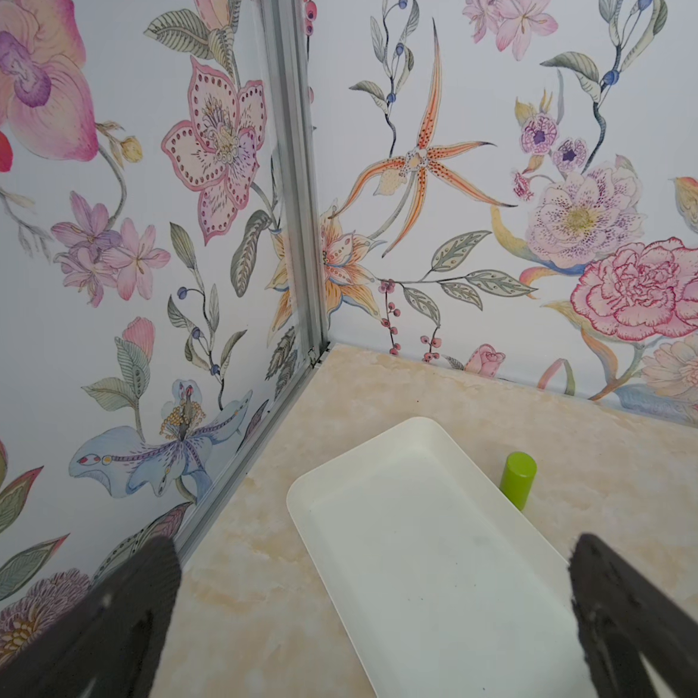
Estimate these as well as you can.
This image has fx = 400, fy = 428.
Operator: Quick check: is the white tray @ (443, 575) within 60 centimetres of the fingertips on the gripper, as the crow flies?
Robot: Yep.
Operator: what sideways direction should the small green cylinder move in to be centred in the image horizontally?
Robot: left
